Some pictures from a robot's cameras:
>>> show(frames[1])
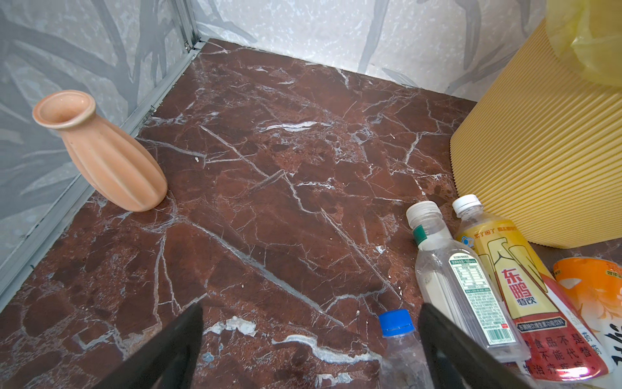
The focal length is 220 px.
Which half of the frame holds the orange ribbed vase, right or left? left
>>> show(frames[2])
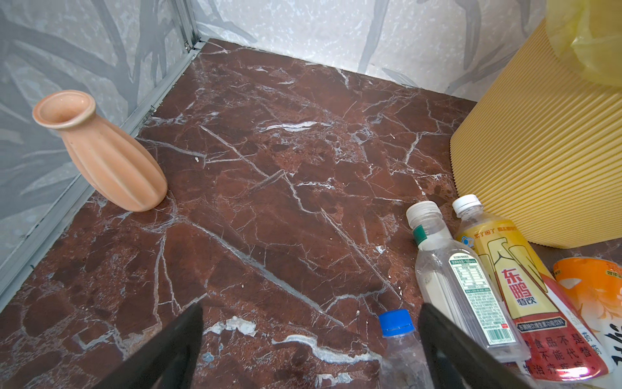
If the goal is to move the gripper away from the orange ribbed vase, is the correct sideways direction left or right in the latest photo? right
